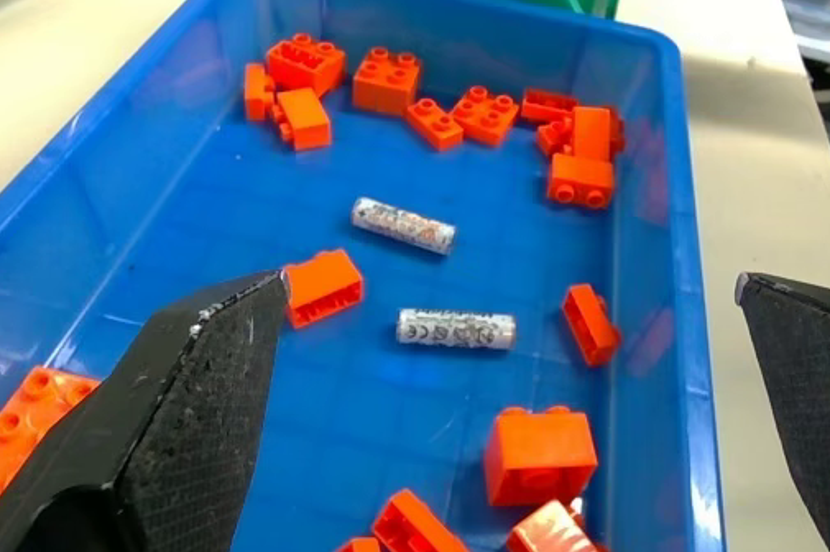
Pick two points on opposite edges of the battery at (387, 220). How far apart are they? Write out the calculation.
Physical span ≈ 4.7 cm
Edge pixels: (352, 208), (452, 242)
Apparent span = √((452 - 352)² + (242 - 208)²) = 106 px
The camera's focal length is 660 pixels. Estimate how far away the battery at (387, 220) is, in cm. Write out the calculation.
Depth = focal length × physical span / apparent span = 660 × 4.7 / 106 = 29.3 cm
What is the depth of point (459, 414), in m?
0.242
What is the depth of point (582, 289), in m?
0.270
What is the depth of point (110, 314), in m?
0.252
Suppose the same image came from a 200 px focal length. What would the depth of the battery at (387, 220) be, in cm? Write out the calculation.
Depth = focal length × physical span / apparent span = 200 × 4.7 / 106 = 8.9 cm
